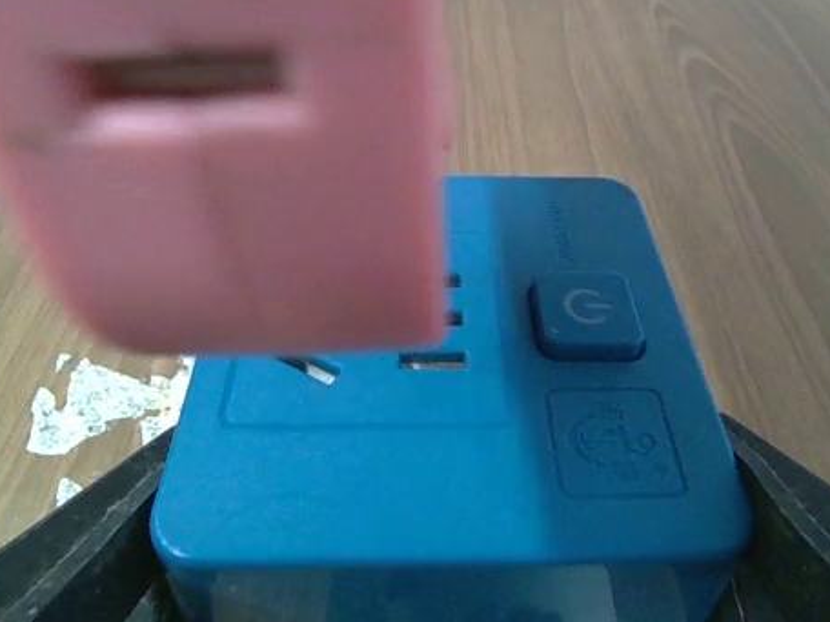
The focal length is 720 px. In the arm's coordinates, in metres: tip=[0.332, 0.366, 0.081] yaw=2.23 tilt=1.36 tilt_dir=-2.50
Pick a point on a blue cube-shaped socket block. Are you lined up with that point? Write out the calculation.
Blue cube-shaped socket block: at (481, 491)
Where the gripper would land if lowered straight down: (448, 461)
Error right in the picture ≈ 0.002 m
Error up in the picture ≈ -0.018 m
Picture right, in the arm's axes = (cos(yaw), sin(yaw)) = (cos(2.23), sin(2.23)) = (-0.612, 0.790)
Picture up, in the arm's axes = (-sin(yaw), cos(yaw)) = (-0.790, -0.612)
Move = error right · picture right + error up · picture up = 0.002 · (-0.612, 0.790) + (-0.018) · (-0.790, -0.612) = (0.013, 0.013) m
New position = tip + move = (0.332, 0.366) + (0.013, 0.013) = (0.345, 0.379) m
Length of the move = √(0.013² + 0.013²) = 0.018 m
Lined up (within 0.02 m)? 0.018 < 0.02, so yes
